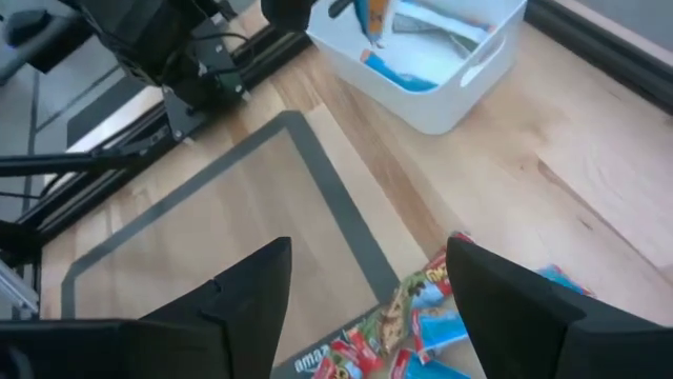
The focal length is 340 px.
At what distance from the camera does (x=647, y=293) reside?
236 mm

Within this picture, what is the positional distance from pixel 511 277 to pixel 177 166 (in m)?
0.483

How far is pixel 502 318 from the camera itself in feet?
0.250

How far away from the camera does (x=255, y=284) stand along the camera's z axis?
7.3cm

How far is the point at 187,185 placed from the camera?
17.93 inches

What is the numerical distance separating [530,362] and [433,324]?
0.201 m

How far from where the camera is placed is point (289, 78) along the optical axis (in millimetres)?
459

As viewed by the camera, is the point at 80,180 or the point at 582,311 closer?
the point at 582,311

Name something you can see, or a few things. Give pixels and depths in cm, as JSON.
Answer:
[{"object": "bin", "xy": [431, 63], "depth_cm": 37.5}]

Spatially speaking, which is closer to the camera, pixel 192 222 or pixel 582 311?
pixel 582 311

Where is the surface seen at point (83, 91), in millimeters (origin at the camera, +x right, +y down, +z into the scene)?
(-1789, -709, 2373)

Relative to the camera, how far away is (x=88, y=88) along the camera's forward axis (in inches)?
92.93

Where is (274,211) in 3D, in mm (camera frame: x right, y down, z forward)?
(-71, 21, 384)

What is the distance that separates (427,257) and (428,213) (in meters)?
0.041

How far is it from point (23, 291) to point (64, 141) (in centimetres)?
221.8

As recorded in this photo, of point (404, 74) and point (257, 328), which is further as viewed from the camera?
point (404, 74)

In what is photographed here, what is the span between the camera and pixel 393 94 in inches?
12.31

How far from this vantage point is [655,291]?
23.5 centimetres
